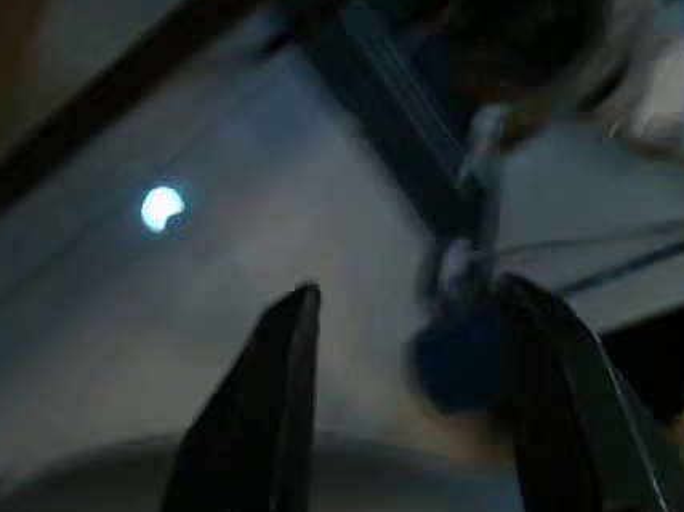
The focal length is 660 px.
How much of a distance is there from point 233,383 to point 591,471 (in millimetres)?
44

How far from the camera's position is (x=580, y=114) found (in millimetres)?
265

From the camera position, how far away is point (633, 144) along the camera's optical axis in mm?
278

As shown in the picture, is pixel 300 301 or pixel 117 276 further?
pixel 117 276

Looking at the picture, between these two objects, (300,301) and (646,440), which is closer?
(646,440)

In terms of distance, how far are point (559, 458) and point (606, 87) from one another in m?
0.212

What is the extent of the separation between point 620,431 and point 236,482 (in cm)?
4.3

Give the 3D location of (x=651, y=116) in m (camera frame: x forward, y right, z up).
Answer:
(0.267, 0.129, 0.059)

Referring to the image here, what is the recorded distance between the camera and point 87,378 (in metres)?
0.881

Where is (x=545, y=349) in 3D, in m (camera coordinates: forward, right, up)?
(0.087, 0.027, -0.012)

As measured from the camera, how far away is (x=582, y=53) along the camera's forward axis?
0.232 m

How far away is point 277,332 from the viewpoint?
9.3cm

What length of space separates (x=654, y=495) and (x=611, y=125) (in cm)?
23.5

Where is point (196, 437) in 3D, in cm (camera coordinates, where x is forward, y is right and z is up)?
(8.0, -1.7, -2.2)

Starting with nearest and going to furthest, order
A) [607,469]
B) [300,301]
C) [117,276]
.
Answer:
[607,469]
[300,301]
[117,276]

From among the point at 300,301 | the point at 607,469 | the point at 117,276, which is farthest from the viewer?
the point at 117,276

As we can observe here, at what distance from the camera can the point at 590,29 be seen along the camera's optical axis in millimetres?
226

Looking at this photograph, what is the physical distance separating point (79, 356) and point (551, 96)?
79.3 cm

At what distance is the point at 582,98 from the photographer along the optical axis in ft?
0.830

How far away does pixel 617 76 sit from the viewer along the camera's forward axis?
0.827 ft

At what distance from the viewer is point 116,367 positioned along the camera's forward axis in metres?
0.911

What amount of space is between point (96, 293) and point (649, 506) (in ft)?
3.097
